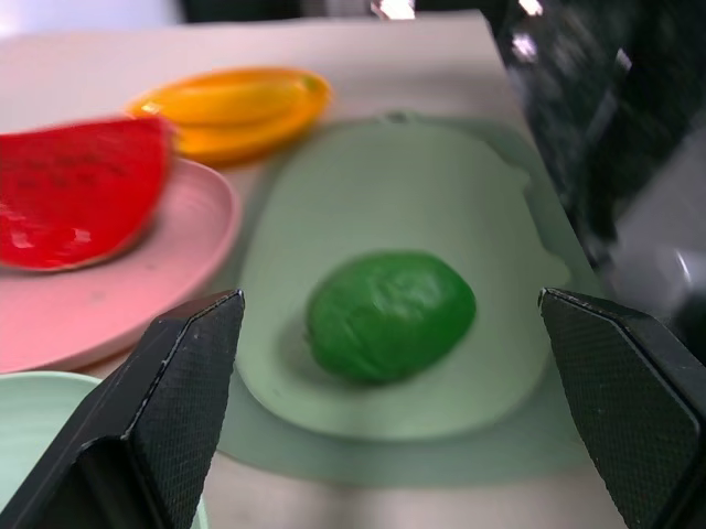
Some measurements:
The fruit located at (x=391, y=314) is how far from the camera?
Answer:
The fruit located at (x=391, y=314) lies at roughly 0.162 m from the camera.
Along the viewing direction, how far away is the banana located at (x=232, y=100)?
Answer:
Measured from the camera, the banana located at (x=232, y=100) is 0.418 m away.
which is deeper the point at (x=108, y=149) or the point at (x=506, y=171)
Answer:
Ranking the point at (x=108, y=149) and the point at (x=506, y=171) by depth, the farther comes out as the point at (x=506, y=171).
